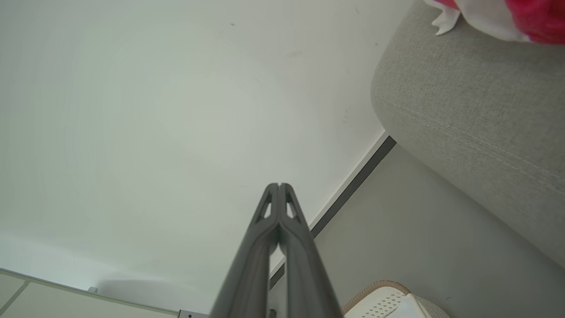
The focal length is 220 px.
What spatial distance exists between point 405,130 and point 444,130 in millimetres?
80

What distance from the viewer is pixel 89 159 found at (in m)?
0.646

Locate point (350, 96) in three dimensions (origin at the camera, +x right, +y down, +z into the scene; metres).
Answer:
(0.199, -0.231, 0.610)

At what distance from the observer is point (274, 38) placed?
0.525 m

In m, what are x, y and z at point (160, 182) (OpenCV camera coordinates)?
(-0.395, 0.019, 0.706)

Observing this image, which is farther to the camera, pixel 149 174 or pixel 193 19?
pixel 149 174

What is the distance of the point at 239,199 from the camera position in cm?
76.4

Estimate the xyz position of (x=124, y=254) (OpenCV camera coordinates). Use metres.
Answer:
(-0.638, 0.315, 0.861)

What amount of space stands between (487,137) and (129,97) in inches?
28.49

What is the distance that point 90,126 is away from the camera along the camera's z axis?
1.955 ft

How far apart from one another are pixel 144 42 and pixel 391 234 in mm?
811

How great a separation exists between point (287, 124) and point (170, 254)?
0.712 meters

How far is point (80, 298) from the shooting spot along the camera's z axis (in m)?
0.747

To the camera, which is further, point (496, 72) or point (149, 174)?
point (149, 174)

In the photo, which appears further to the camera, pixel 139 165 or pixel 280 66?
pixel 139 165

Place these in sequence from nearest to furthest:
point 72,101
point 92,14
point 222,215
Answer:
1. point 92,14
2. point 72,101
3. point 222,215

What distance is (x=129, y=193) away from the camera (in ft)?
2.356

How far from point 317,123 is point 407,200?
33.9cm

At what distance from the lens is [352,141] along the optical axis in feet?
2.241

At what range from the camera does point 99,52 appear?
50.7 cm

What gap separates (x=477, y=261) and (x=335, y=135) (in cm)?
45.0

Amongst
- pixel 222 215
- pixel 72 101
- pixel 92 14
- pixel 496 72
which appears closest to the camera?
pixel 496 72

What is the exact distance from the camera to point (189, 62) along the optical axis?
537 mm
